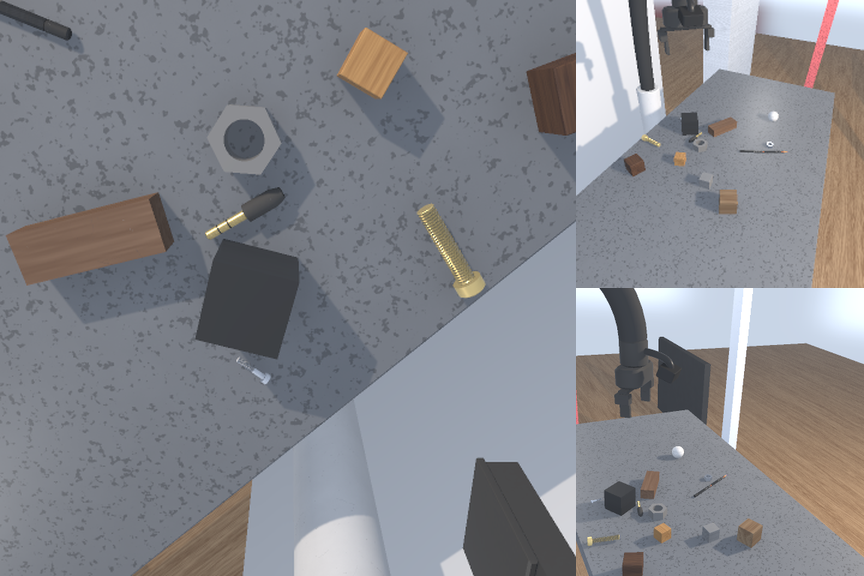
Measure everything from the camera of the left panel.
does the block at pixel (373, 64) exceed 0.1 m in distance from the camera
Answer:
Yes.
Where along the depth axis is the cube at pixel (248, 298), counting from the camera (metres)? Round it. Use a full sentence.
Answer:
Looking through the camera, the cube at pixel (248, 298) is about 0.32 m away.
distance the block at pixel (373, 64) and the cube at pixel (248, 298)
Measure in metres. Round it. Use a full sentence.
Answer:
The distance separating the block at pixel (373, 64) and the cube at pixel (248, 298) is roughly 0.15 m.
